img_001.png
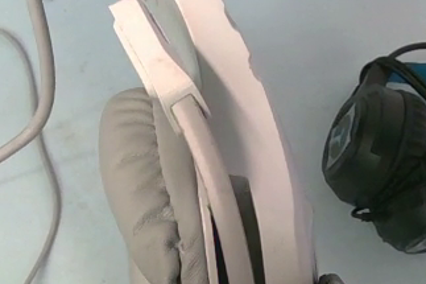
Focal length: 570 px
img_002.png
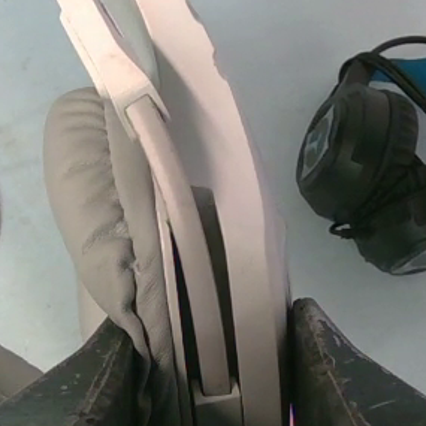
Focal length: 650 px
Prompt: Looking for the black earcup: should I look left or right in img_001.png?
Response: right

